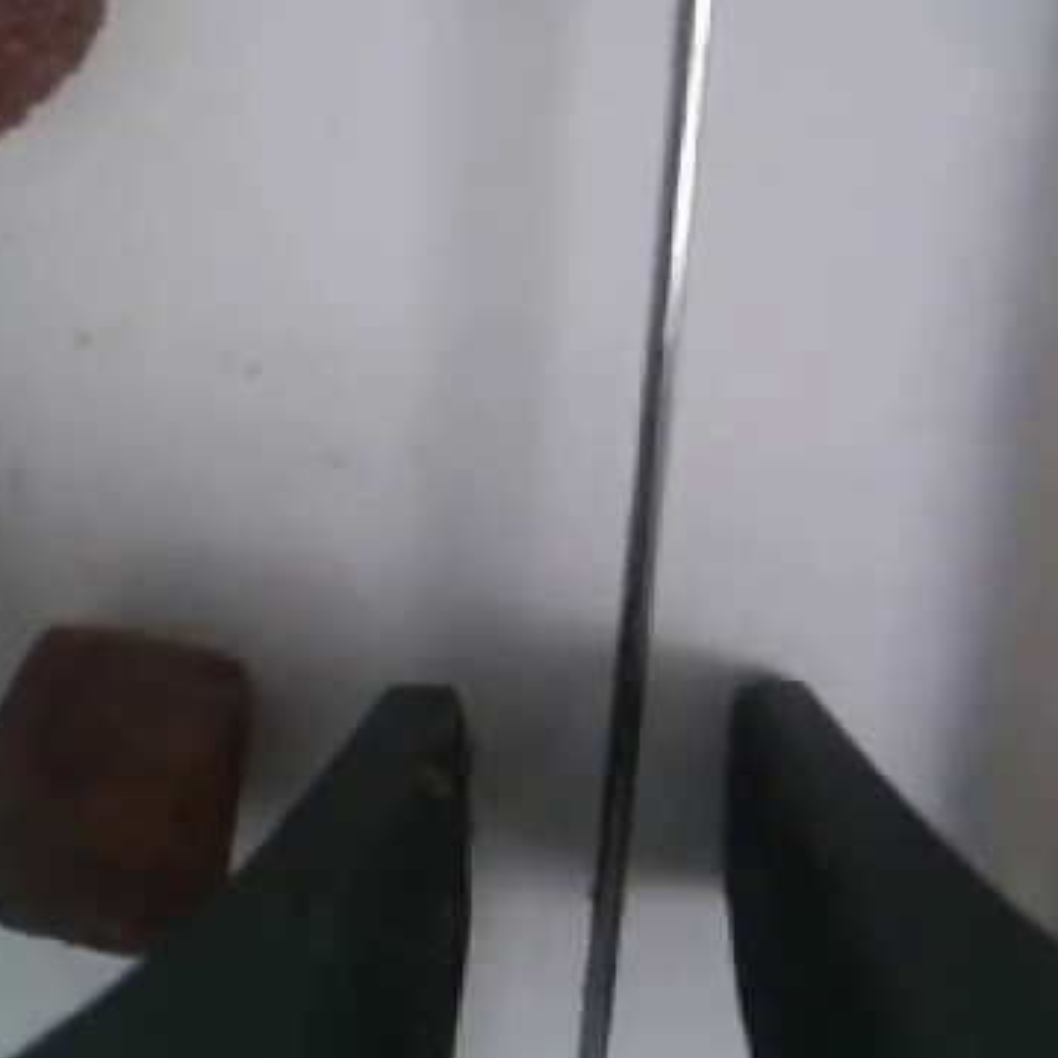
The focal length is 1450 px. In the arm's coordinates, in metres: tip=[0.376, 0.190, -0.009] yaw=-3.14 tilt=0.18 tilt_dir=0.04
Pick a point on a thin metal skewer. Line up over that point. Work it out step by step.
Thin metal skewer: pixel (640, 652)
Spot straight below the gripper: (615, 759)
Gap right in the picture ≈ 0.002 m
Gap up in the picture ≈ 0.010 m
Picture right, in the arm's axes = (cos(yaw), sin(yaw)) = (cos(-3.14), sin(-3.14)) = (-1.000, -0.002)
Picture up, in the arm's axes = (-sin(yaw), cos(yaw)) = (0.002, -1.000)
Move = gap right · picture right + gap up · picture up = 0.002 · (-1.000, -0.002) + 0.010 · (0.002, -1.000) = (-0.002, -0.010) m
New position = tip + move = (0.376, 0.190) + (-0.002, -0.010) = (0.374, 0.180) m
Distance to move = √((-0.002)² + (-0.010)²) = 0.010 m
Already lined up (within 0.02 m)? 0.010 < 0.02, so yes
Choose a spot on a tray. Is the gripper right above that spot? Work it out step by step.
Tray: pixel (249, 358)
Spot straight below the gripper: (615, 759)
Gap right in the picture ≈ -0.032 m
Gap up in the picture ≈ 0.033 m
Picture right, in the arm's axes = (cos(yaw), sin(yaw)) = (cos(-3.14), sin(-3.14)) = (-1.000, -0.002)
Picture up, in the arm's axes = (-sin(yaw), cos(yaw)) = (0.002, -1.000)
Move = gap right · picture right + gap up · picture up = -0.032 · (-1.000, -0.002) + 0.033 · (0.002, -1.000) = (0.032, -0.033) m
New position = tip + move = (0.376, 0.190) + (0.032, -0.033) = (0.408, 0.157) m
Distance to move = √(0.032² + (-0.033)²) = 0.046 m
Lined up (within 0.02 m)? 0.046 ≥ 0.02, so no
